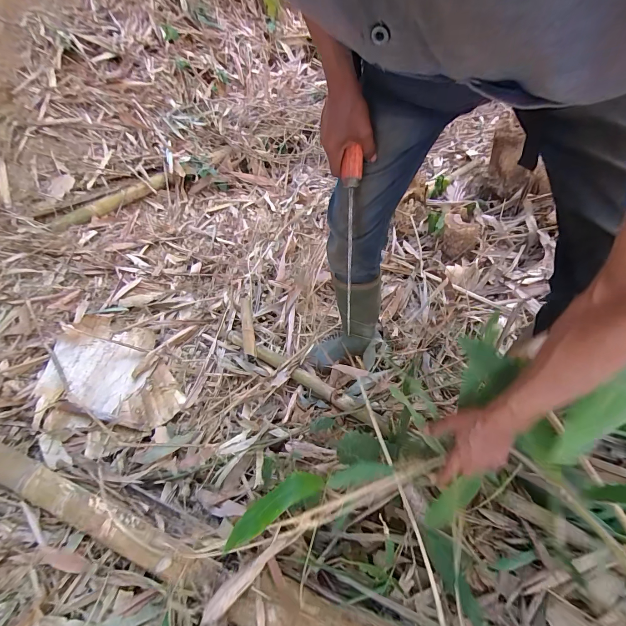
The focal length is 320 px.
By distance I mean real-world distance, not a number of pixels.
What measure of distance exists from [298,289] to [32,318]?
34.30 inches

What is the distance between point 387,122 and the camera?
0.48 metres

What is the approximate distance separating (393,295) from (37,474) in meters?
0.96

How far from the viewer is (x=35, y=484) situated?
0.66 m

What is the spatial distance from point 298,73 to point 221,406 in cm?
249.8

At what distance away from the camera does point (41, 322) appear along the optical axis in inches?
41.10

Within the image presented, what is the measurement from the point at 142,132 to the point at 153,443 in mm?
1517

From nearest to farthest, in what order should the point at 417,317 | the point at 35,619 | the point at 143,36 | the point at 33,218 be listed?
the point at 35,619 < the point at 417,317 < the point at 33,218 < the point at 143,36

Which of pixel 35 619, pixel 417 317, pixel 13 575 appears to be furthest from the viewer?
pixel 417 317

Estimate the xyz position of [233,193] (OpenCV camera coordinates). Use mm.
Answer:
(-408, -614, 1651)

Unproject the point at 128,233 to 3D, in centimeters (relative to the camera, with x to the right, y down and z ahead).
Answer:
(-80.0, -34.4, 139.4)

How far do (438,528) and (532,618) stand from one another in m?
0.20

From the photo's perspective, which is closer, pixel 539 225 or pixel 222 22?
pixel 539 225

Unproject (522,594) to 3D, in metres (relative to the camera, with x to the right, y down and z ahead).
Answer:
(0.348, 0.469, 0.534)

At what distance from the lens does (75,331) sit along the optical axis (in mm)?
993

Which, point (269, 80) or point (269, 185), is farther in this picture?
point (269, 80)

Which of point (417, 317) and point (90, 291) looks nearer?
point (417, 317)

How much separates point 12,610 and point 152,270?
1012 millimetres

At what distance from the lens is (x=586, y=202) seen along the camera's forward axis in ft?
1.19

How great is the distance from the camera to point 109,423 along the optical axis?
831 mm

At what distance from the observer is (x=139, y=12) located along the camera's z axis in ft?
5.99

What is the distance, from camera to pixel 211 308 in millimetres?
1075

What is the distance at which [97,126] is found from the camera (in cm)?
152.3
